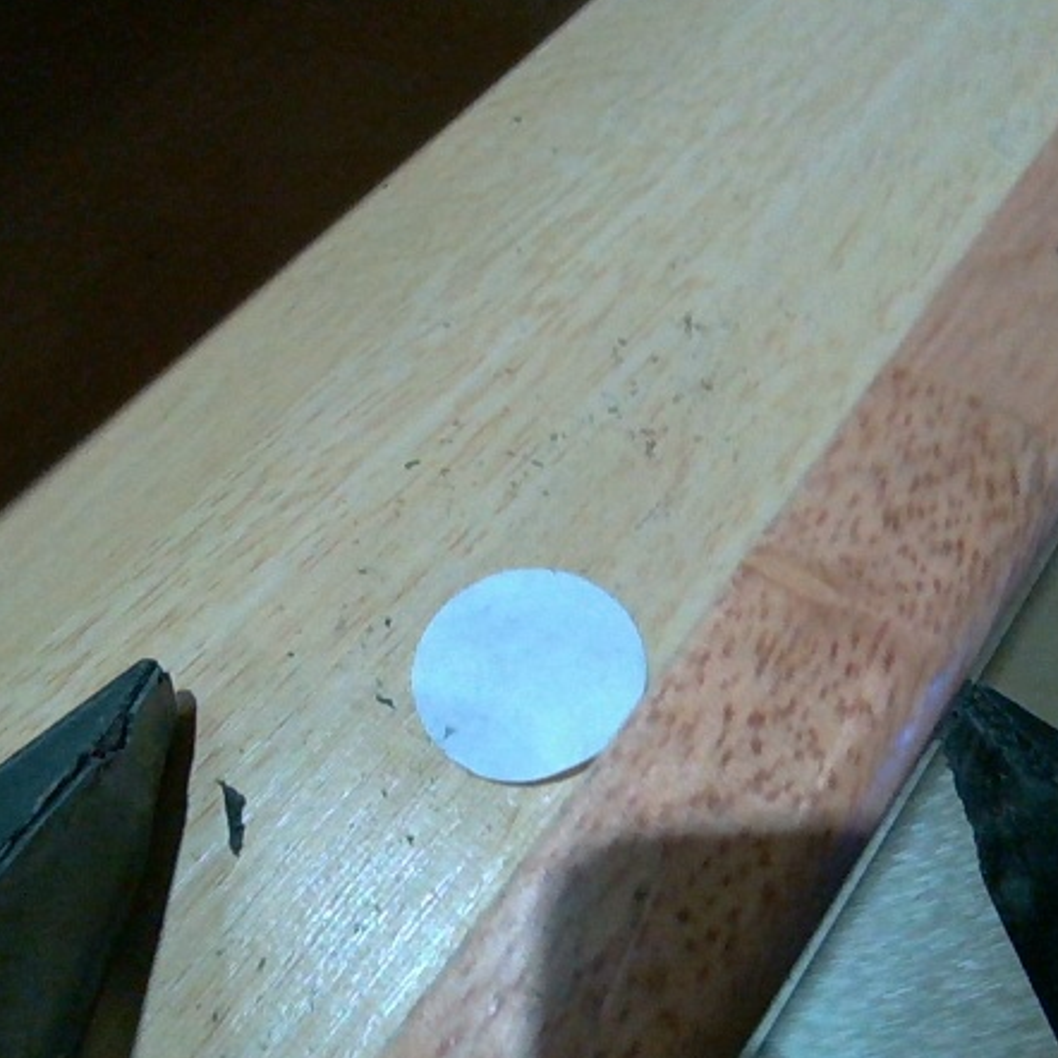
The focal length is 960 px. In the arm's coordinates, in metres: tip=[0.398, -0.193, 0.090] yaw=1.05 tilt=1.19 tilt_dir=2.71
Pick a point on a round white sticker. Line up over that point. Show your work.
Round white sticker: pixel (527, 676)
Spot straight below the gripper: (556, 714)
Offset right in the picture ≈ -0.002 m
Offset up in the picture ≈ 0.003 m
Picture right, in the arm's axes = (cos(yaw), sin(yaw)) = (cos(1.05), sin(1.05)) = (0.498, 0.867)
Picture up, in the arm's axes = (-sin(yaw), cos(yaw)) = (-0.867, 0.498)
Move = offset right · picture right + offset up · picture up = -0.002 · (0.498, 0.867) + 0.003 · (-0.867, 0.498) = (-0.004, 0.000) m
Target = tip + move = (0.398, -0.193) + (-0.004, 0.000) = (0.394, -0.193) m
Length of the move = √((-0.004)² + 0.000²) = 0.004 m
Lined up before moving (within 0.02 m)? 0.004 < 0.02, so yes
